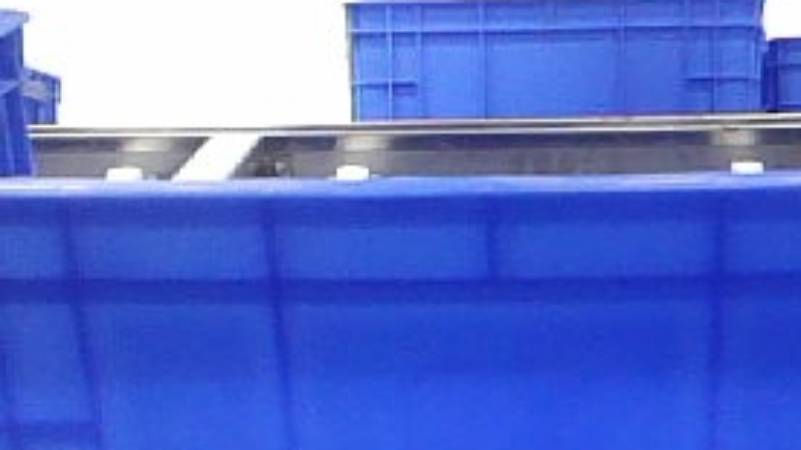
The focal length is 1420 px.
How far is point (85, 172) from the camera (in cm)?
103.4
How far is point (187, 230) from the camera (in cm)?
43.3
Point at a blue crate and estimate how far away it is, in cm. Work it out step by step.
Pixel: (671, 53)
Endpoints: (352, 62), (762, 51)
Span in pixels = √((762 - 352)² + (62 - 51)²) = 410 px
Real span ≈ 38.6 cm
Distance = focal length · real span / span in pixels = 1420 · 38.6 / 410 = 133.7 cm
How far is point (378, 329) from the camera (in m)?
0.442
